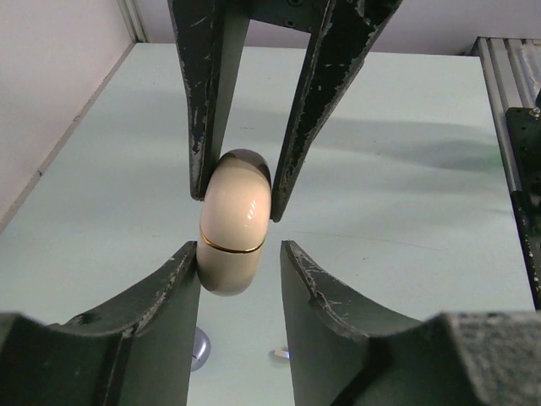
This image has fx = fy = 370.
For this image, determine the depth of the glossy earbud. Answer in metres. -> 0.115 m.
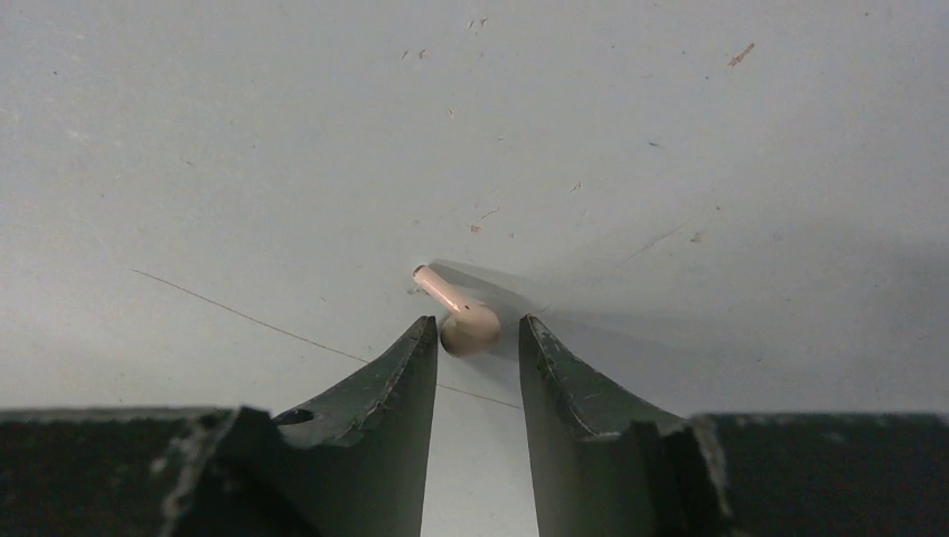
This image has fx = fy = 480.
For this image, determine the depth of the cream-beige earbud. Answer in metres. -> 0.143 m.
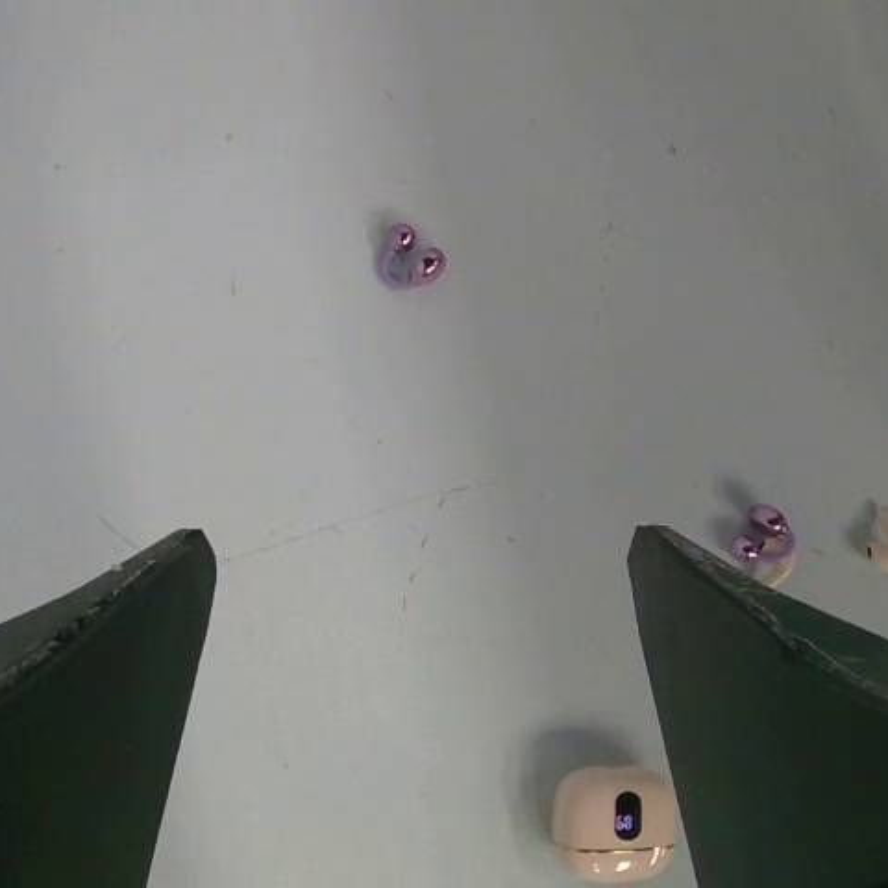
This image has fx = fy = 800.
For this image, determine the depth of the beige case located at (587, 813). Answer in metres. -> 0.323 m.
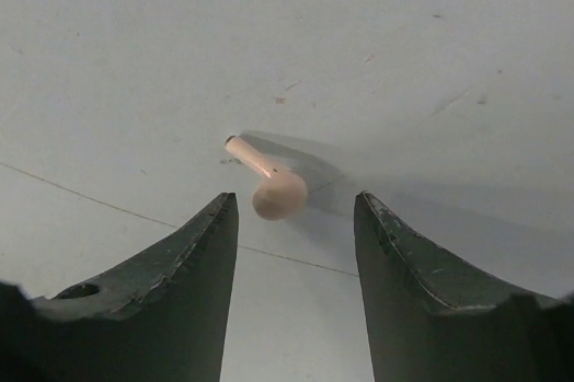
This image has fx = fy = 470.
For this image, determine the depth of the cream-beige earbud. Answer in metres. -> 0.157 m.
